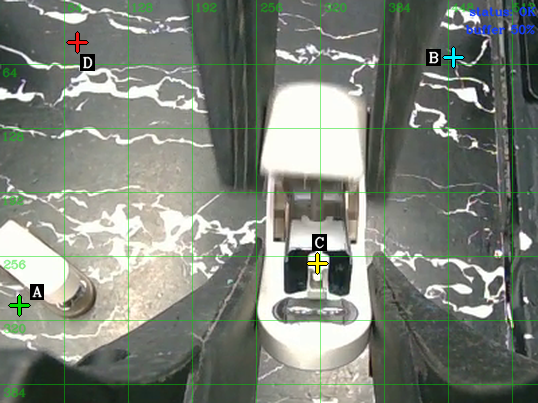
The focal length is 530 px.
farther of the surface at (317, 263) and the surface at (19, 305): surface at (19, 305)
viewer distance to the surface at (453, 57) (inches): 17
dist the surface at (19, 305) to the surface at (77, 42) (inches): 7
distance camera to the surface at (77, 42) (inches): 15
